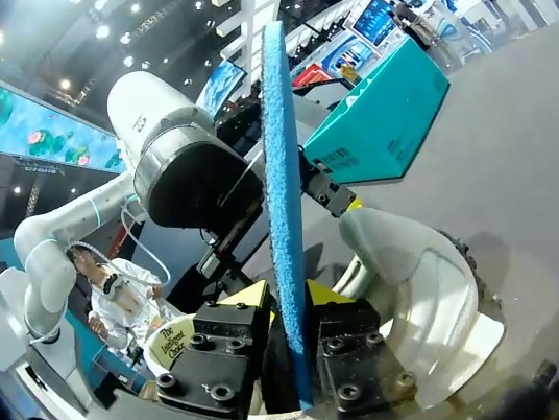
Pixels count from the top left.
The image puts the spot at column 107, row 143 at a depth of 14.0 ft.
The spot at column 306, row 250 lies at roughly 1.6 ft from the camera.
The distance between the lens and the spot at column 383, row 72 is 1.0 ft.
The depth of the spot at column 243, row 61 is 18.4 ft.
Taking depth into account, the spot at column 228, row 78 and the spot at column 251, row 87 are 2.4 ft apart.
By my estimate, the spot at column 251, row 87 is 19.1 ft from the camera.
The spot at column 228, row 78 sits 18.1 ft from the camera.
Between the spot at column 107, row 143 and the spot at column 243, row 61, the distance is 15.1 ft.
